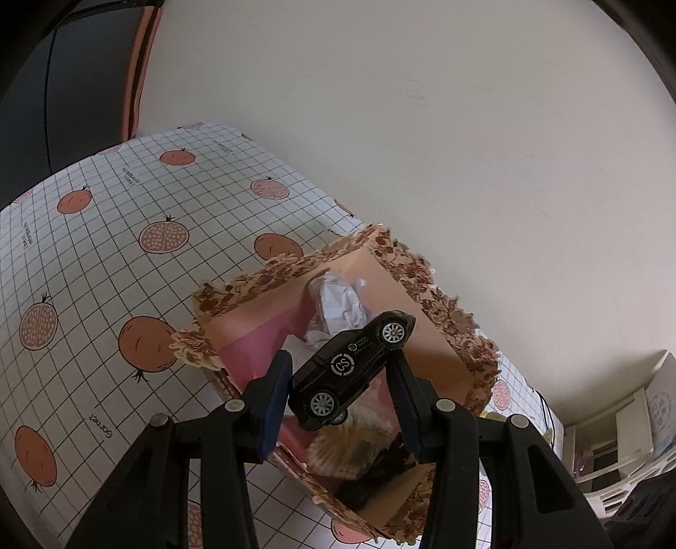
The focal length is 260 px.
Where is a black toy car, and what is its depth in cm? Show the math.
Location: (339, 372)
Edges: (324, 345), (369, 381)
Apparent size = sqrt((369 - 324)^2 + (381 - 345)^2) = 58 px
Physical size ≈ 2.5 cm
Distance = focal length * physical size / apparent size = 260 * 2.5 / 58 = 11.2 cm
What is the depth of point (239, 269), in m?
0.31
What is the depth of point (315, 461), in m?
0.19
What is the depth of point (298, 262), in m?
0.22
